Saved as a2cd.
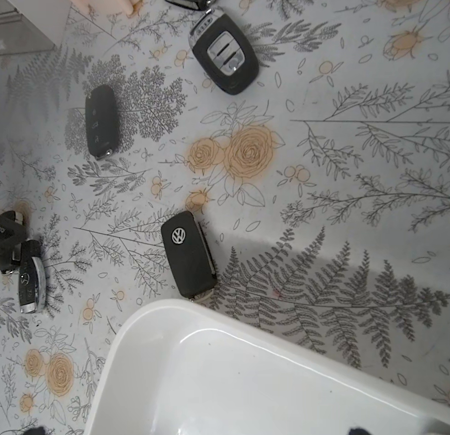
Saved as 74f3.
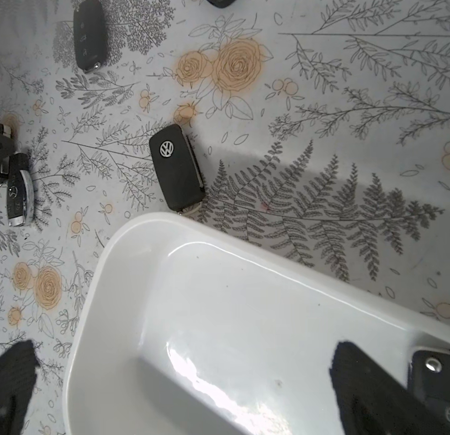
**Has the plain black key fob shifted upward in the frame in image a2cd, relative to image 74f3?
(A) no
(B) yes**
(A)

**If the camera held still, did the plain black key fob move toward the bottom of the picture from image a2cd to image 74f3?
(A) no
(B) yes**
(A)

